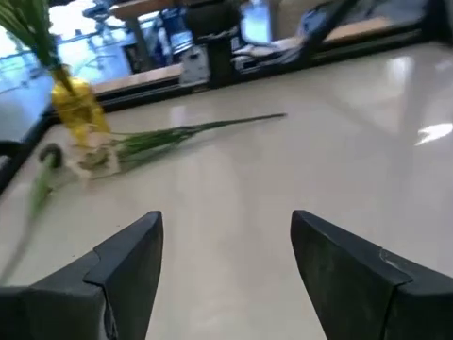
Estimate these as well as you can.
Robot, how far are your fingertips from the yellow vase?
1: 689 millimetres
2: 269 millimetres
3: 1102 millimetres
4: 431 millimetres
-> 4
